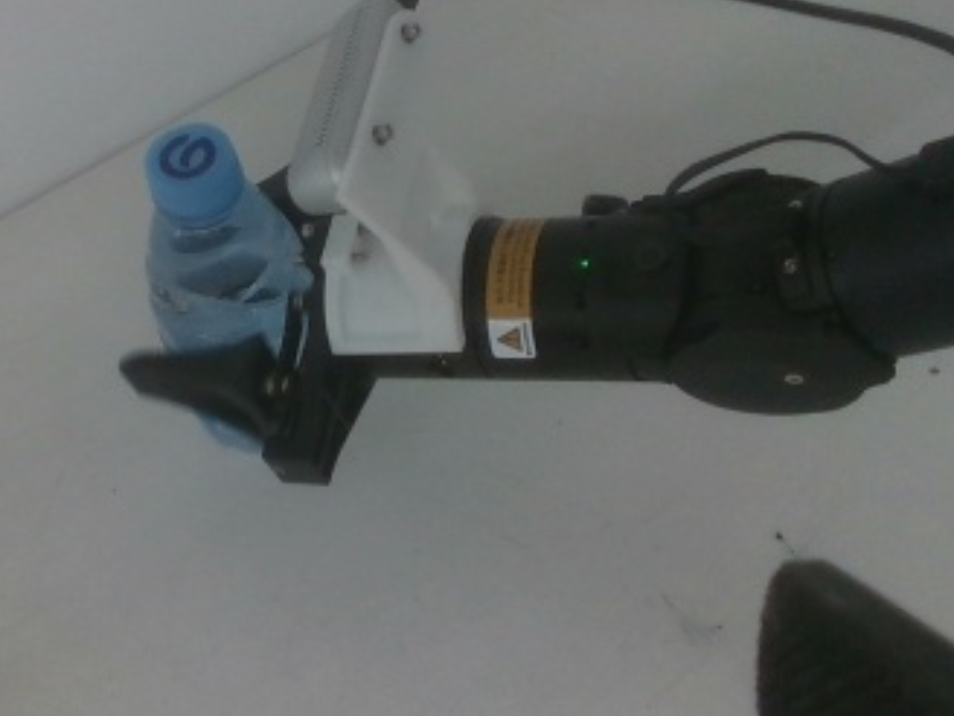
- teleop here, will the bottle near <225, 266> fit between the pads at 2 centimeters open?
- no
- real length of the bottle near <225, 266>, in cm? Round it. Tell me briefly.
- About 7 centimeters.
